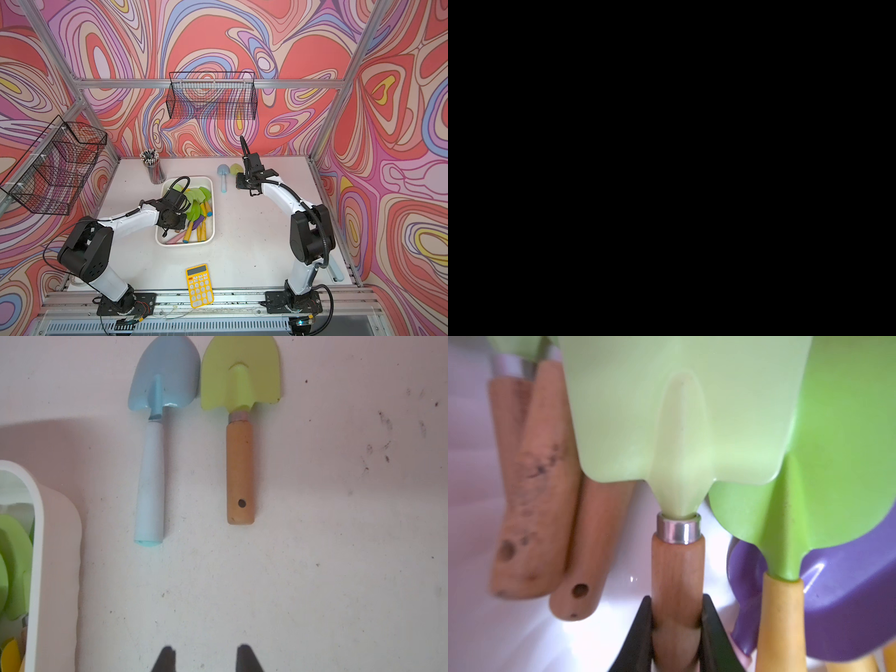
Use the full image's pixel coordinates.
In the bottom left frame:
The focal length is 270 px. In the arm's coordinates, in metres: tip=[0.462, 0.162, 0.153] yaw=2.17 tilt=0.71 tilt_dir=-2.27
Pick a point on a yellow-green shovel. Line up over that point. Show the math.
Yellow-green shovel: pixel (238, 369)
Where the gripper would land: (244, 610)
Gap right in the image ≈ 0.001 m
Gap up in the image ≈ 0.194 m
Image right, in the arm's axes = (cos(yaw), sin(yaw)) = (cos(2.17), sin(2.17)) = (-0.564, 0.826)
Image up, in the arm's axes = (-sin(yaw), cos(yaw)) = (-0.826, -0.564)
Move = gap right * image right + gap up * image up = 0.001 * (-0.564, 0.826) + 0.194 * (-0.826, -0.564) = (-0.161, -0.109) m
Goal = tip + move = (0.462, 0.162) + (-0.161, -0.109) = (0.301, 0.053) m
Distance to move = sqrt((-0.161)^2 + (-0.109)^2) = 0.194 m
Lined up before moving (within 0.02 m)? 0.194 >= 0.02, so no
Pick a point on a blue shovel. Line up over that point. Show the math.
Blue shovel: pixel (163, 373)
Where the gripper would land: (244, 610)
Gap right in the image ≈ -0.070 m
Gap up in the image ≈ 0.199 m
Image right, in the arm's axes = (cos(yaw), sin(yaw)) = (cos(2.17), sin(2.17)) = (-0.564, 0.826)
Image up, in the arm's axes = (-sin(yaw), cos(yaw)) = (-0.826, -0.564)
Move = gap right * image right + gap up * image up = -0.070 * (-0.564, 0.826) + 0.199 * (-0.826, -0.564) = (-0.125, -0.170) m
Goal = tip + move = (0.462, 0.162) + (-0.125, -0.170) = (0.337, -0.008) m
Distance to move = sqrt((-0.125)^2 + (-0.170)^2) = 0.211 m
Lined up before moving (within 0.02 m)? 0.211 >= 0.02, so no
